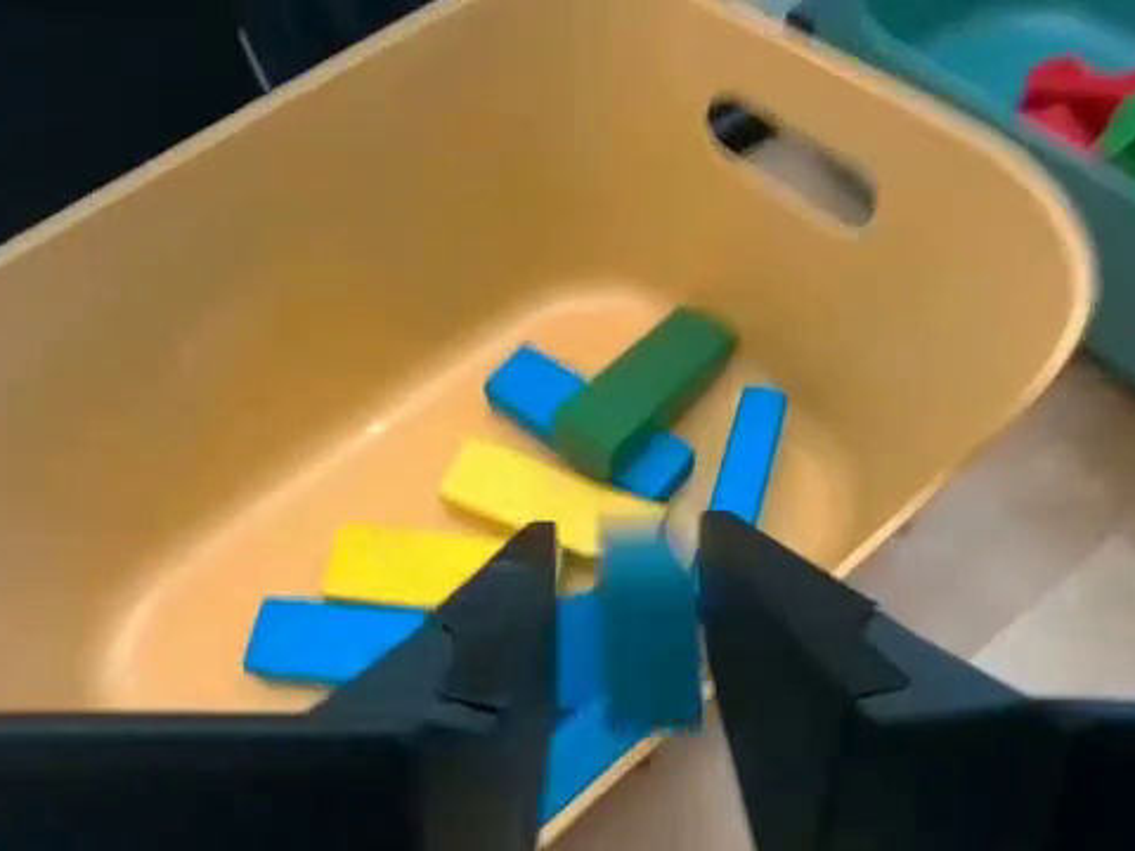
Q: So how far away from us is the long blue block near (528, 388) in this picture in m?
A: 0.272 m
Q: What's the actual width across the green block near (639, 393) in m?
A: 0.028 m
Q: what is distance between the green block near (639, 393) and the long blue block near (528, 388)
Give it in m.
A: 0.041 m
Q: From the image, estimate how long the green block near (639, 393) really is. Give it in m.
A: 0.073 m
